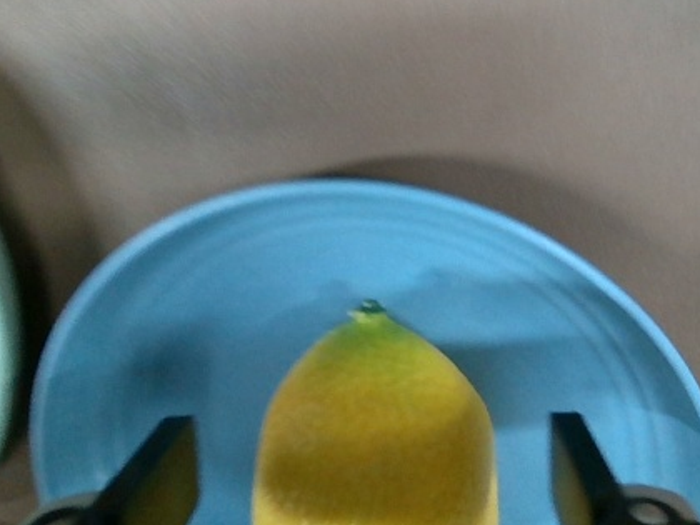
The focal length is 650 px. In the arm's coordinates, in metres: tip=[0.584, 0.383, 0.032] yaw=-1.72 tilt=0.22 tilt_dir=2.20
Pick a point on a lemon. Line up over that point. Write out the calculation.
Lemon: at (374, 497)
Where the gripper would land: (375, 427)
Offset right in the image ≈ 0.004 m
Offset up in the image ≈ -0.002 m
Image right, in the arm's axes = (cos(yaw), sin(yaw)) = (cos(-1.72), sin(-1.72)) = (-0.149, -0.989)
Image up, in the arm's axes = (-sin(yaw), cos(yaw)) = (0.989, -0.149)
Move = offset right × image right + offset up × image up = 0.004 × (-0.149, -0.989) + (-0.002) × (0.989, -0.149) = (-0.003, -0.004) m
Target = tip + move = (0.584, 0.383) + (-0.003, -0.004) = (0.581, 0.379) m
Length of the move = √((-0.003)² + (-0.004)²) = 0.005 m
Lined up before the move (within 0.02 m)? 0.005 < 0.02, so yes
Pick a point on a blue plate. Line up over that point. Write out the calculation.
Blue plate: at (192, 322)
Where the gripper would land: (375, 427)
Offset right in the image ≈ -0.061 m
Offset up in the image ≈ 0.013 m
Image right, in the arm's axes = (cos(yaw), sin(yaw)) = (cos(-1.72), sin(-1.72)) = (-0.149, -0.989)
Image up, in the arm's axes = (-sin(yaw), cos(yaw)) = (0.989, -0.149)
Move = offset right × image right + offset up × image up = -0.061 × (-0.149, -0.989) + 0.013 × (0.989, -0.149) = (0.022, 0.058) m
Target = tip + move = (0.584, 0.383) + (0.022, 0.058) = (0.606, 0.441) m
Length of the move = √(0.022² + 0.058²) = 0.062 m
Lined up before the move (within 0.02 m)? 0.062 ≥ 0.02, so no
